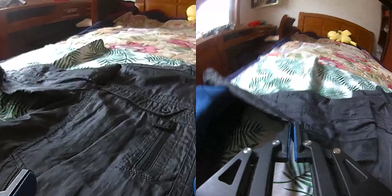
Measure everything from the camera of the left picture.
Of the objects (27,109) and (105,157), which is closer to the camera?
(105,157)

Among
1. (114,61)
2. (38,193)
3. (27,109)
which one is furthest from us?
(114,61)

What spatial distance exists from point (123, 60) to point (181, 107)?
28.8 centimetres

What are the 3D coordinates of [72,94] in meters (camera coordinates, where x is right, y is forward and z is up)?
(-0.040, 0.294, 0.005)

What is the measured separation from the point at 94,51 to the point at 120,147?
44.6 cm

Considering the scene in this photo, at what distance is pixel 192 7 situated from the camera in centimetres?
132.2

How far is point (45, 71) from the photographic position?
443 mm

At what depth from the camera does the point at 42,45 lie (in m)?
1.403

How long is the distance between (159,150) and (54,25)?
1.500 m

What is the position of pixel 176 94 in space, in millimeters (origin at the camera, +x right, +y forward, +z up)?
(135, 307, 9)

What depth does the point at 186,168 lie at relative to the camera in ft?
0.561

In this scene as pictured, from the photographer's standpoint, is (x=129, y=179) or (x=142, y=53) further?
(x=142, y=53)

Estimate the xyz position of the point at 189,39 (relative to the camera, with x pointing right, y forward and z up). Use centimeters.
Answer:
(51.5, 97.1, 35.2)

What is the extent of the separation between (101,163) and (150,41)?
788 mm

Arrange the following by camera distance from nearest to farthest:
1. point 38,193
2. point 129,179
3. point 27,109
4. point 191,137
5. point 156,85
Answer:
point 38,193, point 129,179, point 191,137, point 27,109, point 156,85

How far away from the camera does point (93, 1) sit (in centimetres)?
118.5

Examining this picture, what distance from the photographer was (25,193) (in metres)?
0.089

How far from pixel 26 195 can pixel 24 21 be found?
54.14 inches

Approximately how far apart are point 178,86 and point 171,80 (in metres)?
0.022

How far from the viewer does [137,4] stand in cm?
168.2

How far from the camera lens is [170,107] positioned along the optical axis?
281 millimetres

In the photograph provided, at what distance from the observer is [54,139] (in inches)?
8.28

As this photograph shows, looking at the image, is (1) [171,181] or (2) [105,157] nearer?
(1) [171,181]
